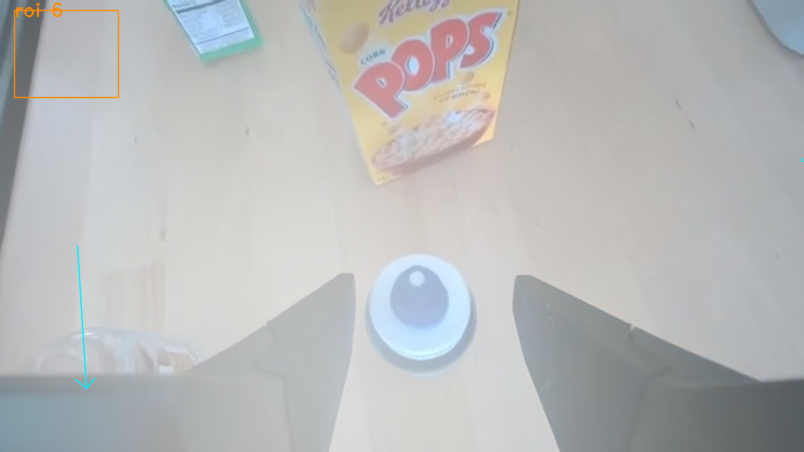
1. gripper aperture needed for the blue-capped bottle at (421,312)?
Around 32 mm across.
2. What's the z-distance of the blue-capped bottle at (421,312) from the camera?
It's 104 mm away.
